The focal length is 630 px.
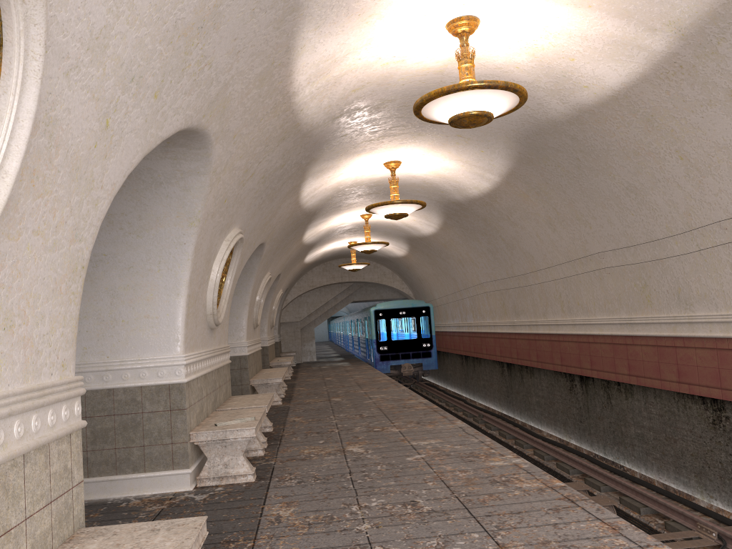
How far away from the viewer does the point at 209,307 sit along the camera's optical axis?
708 centimetres

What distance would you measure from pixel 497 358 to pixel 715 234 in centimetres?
888

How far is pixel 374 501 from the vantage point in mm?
4968

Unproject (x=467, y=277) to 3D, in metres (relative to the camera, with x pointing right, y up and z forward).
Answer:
(2.61, -0.08, 16.37)

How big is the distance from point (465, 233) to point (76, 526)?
38.5 ft

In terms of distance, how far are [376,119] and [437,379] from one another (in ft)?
53.7

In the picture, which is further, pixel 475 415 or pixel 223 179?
pixel 475 415

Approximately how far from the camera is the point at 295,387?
15.1 metres

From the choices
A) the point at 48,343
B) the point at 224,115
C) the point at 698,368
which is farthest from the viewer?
the point at 698,368

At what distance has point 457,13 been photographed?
5.48 m

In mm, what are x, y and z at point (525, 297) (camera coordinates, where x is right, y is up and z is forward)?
(3202, -451, 12704)

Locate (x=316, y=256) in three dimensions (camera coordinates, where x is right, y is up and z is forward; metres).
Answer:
(-1.64, 0.60, 20.87)

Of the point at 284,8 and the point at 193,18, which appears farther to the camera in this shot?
the point at 284,8

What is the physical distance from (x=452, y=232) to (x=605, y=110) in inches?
312

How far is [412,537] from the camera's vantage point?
407cm

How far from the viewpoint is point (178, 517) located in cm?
493

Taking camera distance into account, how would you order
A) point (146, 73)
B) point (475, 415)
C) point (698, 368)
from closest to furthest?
point (146, 73) → point (698, 368) → point (475, 415)

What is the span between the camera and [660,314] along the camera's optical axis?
799 cm

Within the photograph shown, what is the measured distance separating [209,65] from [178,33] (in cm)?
62

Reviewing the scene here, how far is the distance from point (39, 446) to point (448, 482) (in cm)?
359

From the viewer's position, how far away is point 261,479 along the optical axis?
5989 millimetres

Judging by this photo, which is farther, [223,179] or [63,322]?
[223,179]

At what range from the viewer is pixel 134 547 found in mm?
2716
